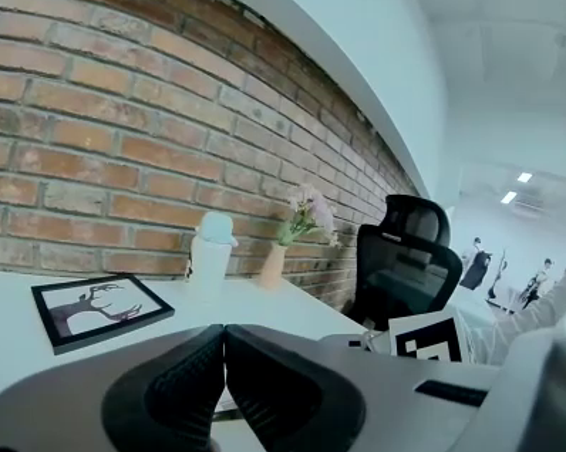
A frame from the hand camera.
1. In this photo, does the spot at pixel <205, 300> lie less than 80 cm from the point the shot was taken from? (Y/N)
Y
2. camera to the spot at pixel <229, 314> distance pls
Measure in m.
approx. 0.399 m
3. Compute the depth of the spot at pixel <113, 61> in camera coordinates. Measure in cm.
approx. 24.2 cm
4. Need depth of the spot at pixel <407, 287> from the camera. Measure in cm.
approx. 80.8 cm
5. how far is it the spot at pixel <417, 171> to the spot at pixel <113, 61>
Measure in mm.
approx. 1574 mm
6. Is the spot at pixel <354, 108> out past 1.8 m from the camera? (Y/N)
N
